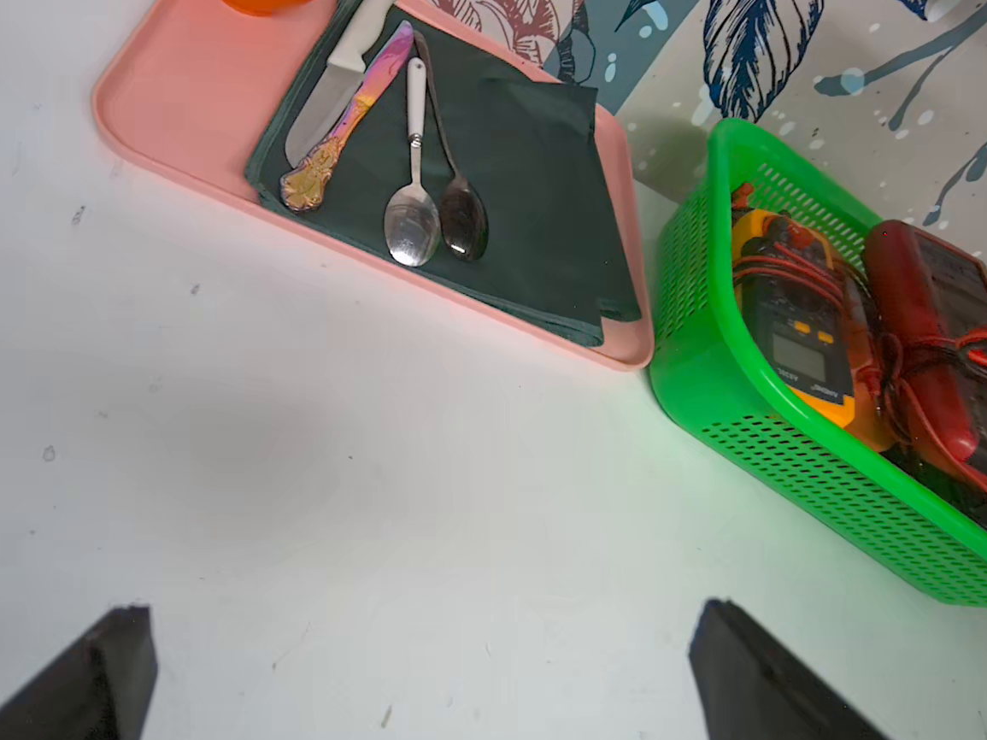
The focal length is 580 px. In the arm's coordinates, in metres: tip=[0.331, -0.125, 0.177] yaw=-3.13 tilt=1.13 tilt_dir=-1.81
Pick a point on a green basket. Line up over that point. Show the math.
Green basket: pixel (723, 394)
Where the gripper would land: (225, 681)
Gap right in the image ≈ 0.261 m
Gap up in the image ≈ 0.141 m
Image right, in the arm's axes = (cos(yaw), sin(yaw)) = (cos(-3.13), sin(-3.13)) = (-1.000, -0.012)
Image up, in the arm's axes = (-sin(yaw), cos(yaw)) = (0.012, -1.000)
Move = gap right · image right + gap up · image up = 0.261 · (-1.000, -0.012) + 0.141 · (0.012, -1.000) = (-0.259, -0.144) m
New position = tip + move = (0.331, -0.125) + (-0.259, -0.144) = (0.072, -0.269) m
Distance to move = √((-0.259)² + (-0.144)²) = 0.296 m
Lined up to begin with (within 0.02 m)? 0.296 ≥ 0.02, so no
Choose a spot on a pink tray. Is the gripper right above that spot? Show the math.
Pink tray: pixel (193, 85)
Where the gripper would land: (225, 681)
Gap right in the image ≈ -0.073 m
Gap up in the image ≈ 0.283 m
Image right, in the arm's axes = (cos(yaw), sin(yaw)) = (cos(-3.13), sin(-3.13)) = (-1.000, -0.012)
Image up, in the arm's axes = (-sin(yaw), cos(yaw)) = (0.012, -1.000)
Move = gap right · image right + gap up · image up = -0.073 · (-1.000, -0.012) + 0.283 · (0.012, -1.000) = (0.076, -0.282) m
New position = tip + move = (0.331, -0.125) + (0.076, -0.282) = (0.407, -0.407) m
Distance to move = √(0.076² + (-0.282)²) = 0.292 m
Lined up (within 0.02 m)? 0.292 ≥ 0.02, so no
